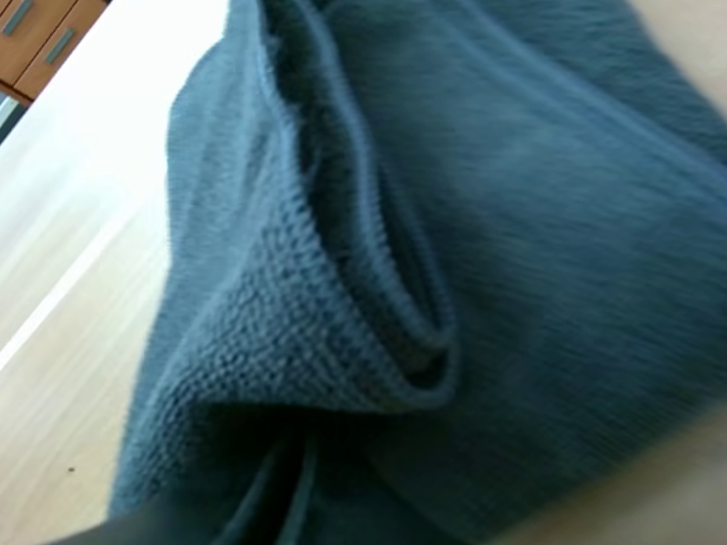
1. Pixel column 45, row 239 and pixel column 630, row 538: which is further from the camera?
A) pixel column 630, row 538
B) pixel column 45, row 239
B
2. What distance is there between pixel column 45, row 239 and pixel column 36, row 28?
A) 1829 mm
B) 1245 mm
C) 2686 mm
D) 848 mm
A
3. What's the depth of pixel column 36, row 28 in this frame?
A) 869 mm
B) 1751 mm
B
4. Compared to pixel column 89, row 240, how much farther from the lens is pixel column 45, row 150?
A) 136 mm
B) 89 mm
B
5. Pixel column 652, row 456 or pixel column 25, row 101, which one's closer?
A) pixel column 25, row 101
B) pixel column 652, row 456
B
